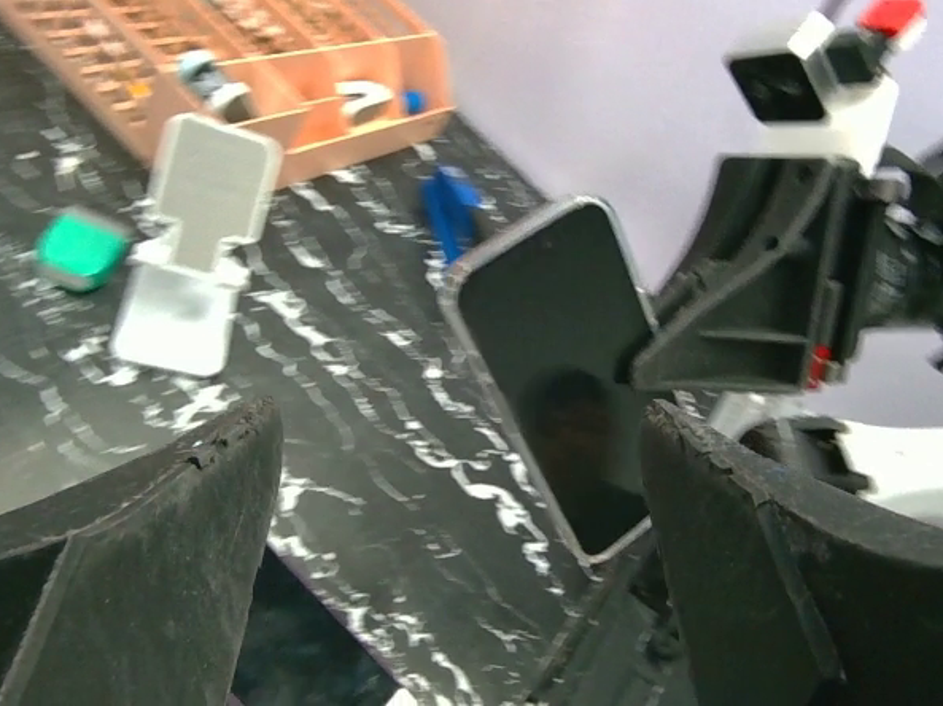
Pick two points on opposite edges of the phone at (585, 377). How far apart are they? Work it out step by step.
Actual span ≈ 6.4 cm
Endpoints: (502, 421), (640, 349)
Span in pixels = √((640 - 502)² + (421 - 349)²) = 156 px
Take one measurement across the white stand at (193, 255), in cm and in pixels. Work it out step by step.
Actual span ≈ 15.8 cm
Endpoints: (165, 367), (227, 126)
Span in pixels = √((227 - 165)² + (367 - 126)²) = 249 px
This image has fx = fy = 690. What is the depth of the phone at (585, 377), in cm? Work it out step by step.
Depth = focal length × actual span / span in pixels = 690 × 6.4 / 156 = 28.3 cm
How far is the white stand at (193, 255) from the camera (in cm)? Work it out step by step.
Depth = focal length × actual span / span in pixels = 690 × 15.8 / 249 = 43.8 cm
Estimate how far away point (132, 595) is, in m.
0.084
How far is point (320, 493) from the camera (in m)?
0.442
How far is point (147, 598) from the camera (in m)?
0.087
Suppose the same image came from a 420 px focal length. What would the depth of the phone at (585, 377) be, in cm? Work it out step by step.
Depth = focal length × actual span / span in pixels = 420 × 6.4 / 156 = 17.2 cm
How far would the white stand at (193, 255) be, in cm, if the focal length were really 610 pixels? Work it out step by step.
Depth = focal length × actual span / span in pixels = 610 × 15.8 / 249 = 38.7 cm
